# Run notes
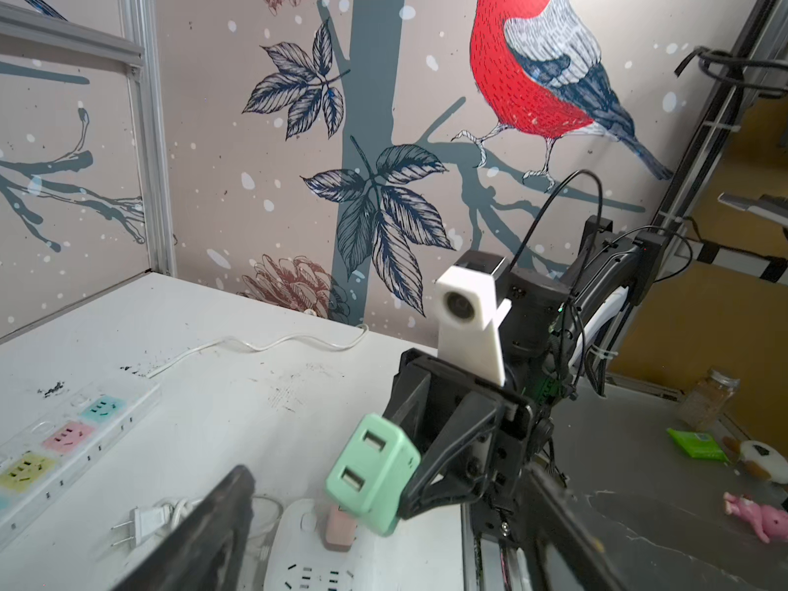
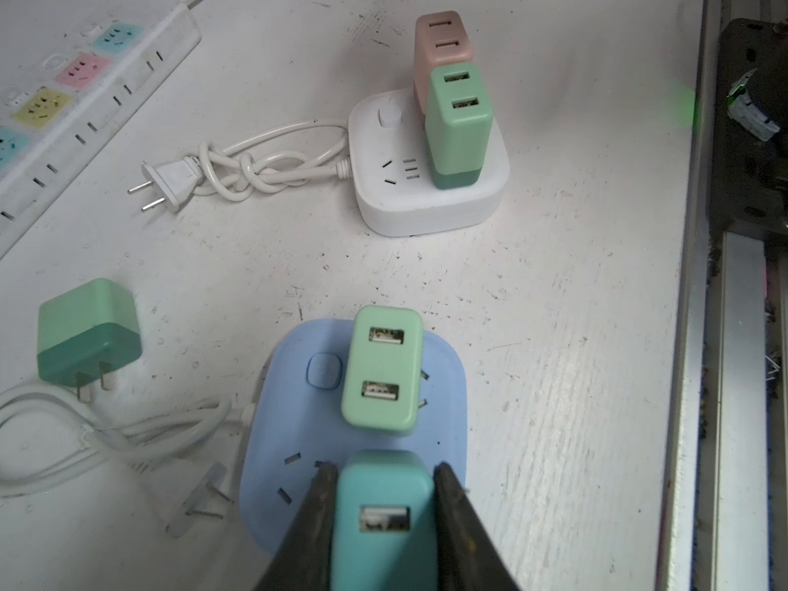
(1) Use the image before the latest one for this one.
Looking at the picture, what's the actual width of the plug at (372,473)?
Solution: 1.4 in
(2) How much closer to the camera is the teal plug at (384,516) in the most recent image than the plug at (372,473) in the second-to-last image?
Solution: 2.7 in
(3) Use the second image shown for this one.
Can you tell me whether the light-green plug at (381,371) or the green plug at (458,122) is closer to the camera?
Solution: The light-green plug
